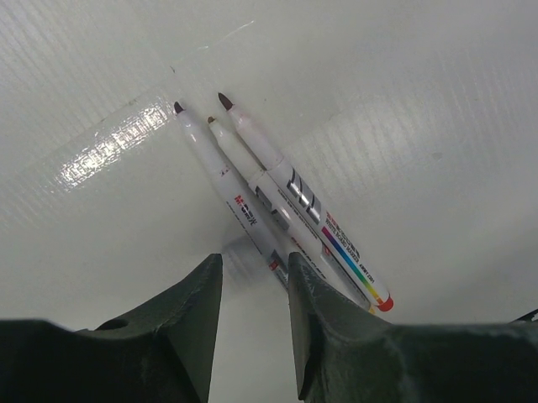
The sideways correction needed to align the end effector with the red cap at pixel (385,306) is 6.6 cm to the right.
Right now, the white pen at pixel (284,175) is 4.1 cm from the gripper tips.
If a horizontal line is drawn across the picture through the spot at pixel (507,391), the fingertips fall above it.
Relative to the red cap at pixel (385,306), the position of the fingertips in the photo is higher.
